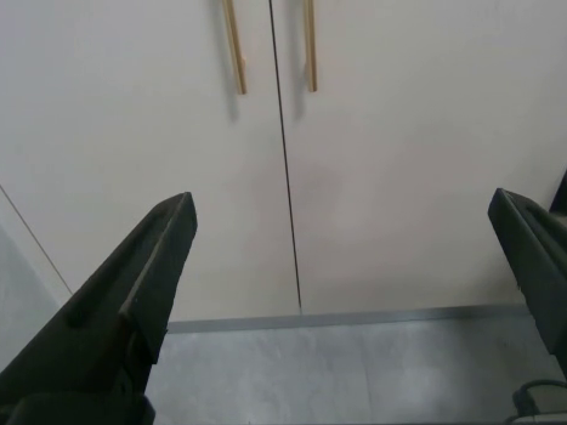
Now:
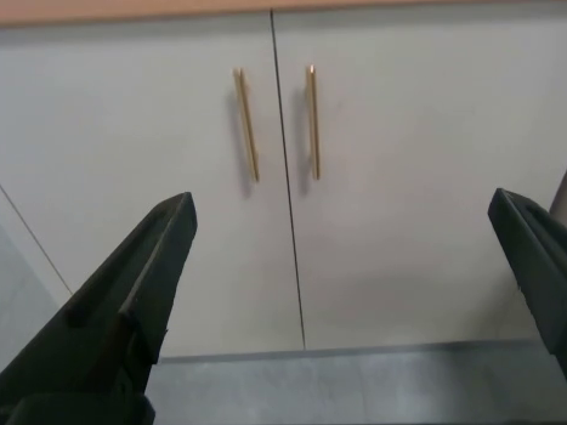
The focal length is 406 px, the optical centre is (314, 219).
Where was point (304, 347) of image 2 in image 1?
[301, 312]
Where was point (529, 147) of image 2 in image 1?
[558, 59]
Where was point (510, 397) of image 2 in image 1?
[526, 368]
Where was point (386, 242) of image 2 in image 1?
[392, 181]
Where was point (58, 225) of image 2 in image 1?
[17, 156]
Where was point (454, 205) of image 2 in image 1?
[470, 135]
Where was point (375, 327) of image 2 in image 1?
[379, 288]
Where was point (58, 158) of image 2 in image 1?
[11, 67]
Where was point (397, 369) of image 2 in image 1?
[402, 340]
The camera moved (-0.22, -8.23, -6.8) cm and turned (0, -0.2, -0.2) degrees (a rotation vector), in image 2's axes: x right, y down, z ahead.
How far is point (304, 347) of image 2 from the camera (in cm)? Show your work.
Same point in image 1: (301, 312)
Lens distortion: small
With the camera's turn undone = (301, 312) rotated by (0, 0.2, 0.2) degrees = (302, 312)
Shift in y = 312 - 347 = -35 px
Pixels from centre = 312 - 219 = 93 px
Depth = (focal length * move down - pixels from centre * move ahead) / shift = (406 * (-8.23) - 93 * (-6.8)) / (-35) = (-3341.38 - (-632.4)) / (-35) = -2708.98 / (-35) = 77.4 cm
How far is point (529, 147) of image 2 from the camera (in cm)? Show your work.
Same point in image 1: (558, 59)
Lens distortion: small
With the camera's turn undone = (558, 59) rotated by (0, 0.2, 0.2) degrees = (560, 60)
Shift in y = 60 - 147 = -87 px
Pixels from centre = 60 - 219 = -159 px
Depth = (focal length * move down - pixels from centre * move ahead) / shift = (406 * (-8.23) - (-159) * (-6.8)) / (-87) = (-3341.38 - 1081.2) / (-87) = -4422.58 / (-87) = 50.8 cm
